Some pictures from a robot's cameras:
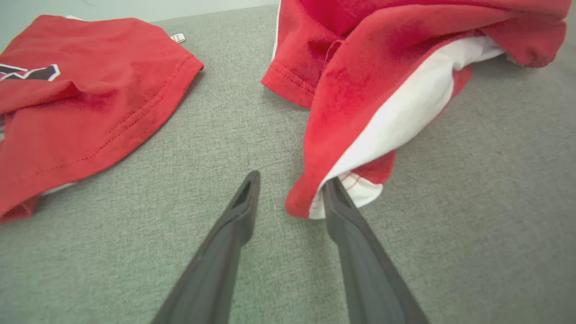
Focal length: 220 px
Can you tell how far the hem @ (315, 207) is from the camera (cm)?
From the lens, the hem @ (315, 207) is about 10.4 cm away.
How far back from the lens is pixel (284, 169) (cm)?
From where the picture was taken, pixel (284, 169) is about 13.1 cm away.
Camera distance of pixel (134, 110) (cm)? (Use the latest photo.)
Pixel (134, 110) appears at a camera distance of 13.8 cm.
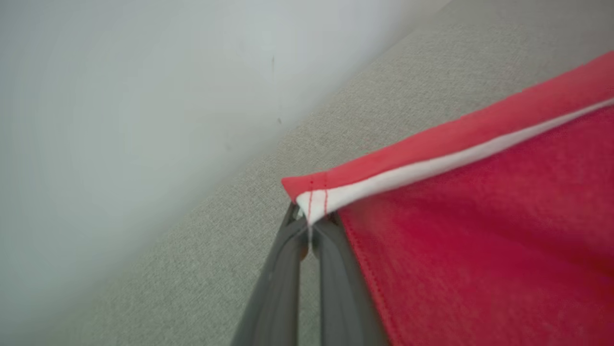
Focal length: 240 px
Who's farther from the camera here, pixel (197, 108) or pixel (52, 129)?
From the camera's viewpoint, the farther of pixel (197, 108) and pixel (52, 129) is pixel (197, 108).
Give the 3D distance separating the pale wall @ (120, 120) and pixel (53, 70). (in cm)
The real-world distance between the pale wall @ (120, 120) and pixel (53, 70) is approximately 5.9 cm.
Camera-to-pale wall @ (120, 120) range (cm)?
The depth of the pale wall @ (120, 120) is 21.9 cm.
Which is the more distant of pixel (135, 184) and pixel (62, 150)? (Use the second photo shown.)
From the camera's viewpoint, the farther of pixel (135, 184) and pixel (62, 150) is pixel (135, 184).
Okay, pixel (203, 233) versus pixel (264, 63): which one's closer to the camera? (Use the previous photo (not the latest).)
Checking pixel (203, 233) against pixel (264, 63), the one with less depth is pixel (203, 233).
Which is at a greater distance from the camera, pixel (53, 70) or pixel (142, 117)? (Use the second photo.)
Of pixel (53, 70) and pixel (142, 117), the more remote from the camera is pixel (142, 117).
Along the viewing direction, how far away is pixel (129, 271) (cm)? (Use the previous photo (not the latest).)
Pixel (129, 271) appears at a camera distance of 10.4 cm.
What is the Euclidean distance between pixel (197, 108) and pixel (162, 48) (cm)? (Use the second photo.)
Measured in 3D, the distance from pixel (197, 108) to pixel (162, 48) is 6.6 cm.
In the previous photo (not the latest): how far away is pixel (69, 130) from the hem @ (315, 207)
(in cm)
Pixel (69, 130) lies at a distance from the hem @ (315, 207) of about 15.2 cm.
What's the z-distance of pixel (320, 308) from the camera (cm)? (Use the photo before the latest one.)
Along the camera's viewing axis, pixel (320, 308) is 9.7 cm out.
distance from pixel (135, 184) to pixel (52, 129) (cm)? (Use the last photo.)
Pixel (52, 129) lies at a distance from pixel (135, 184) of about 8.7 cm.
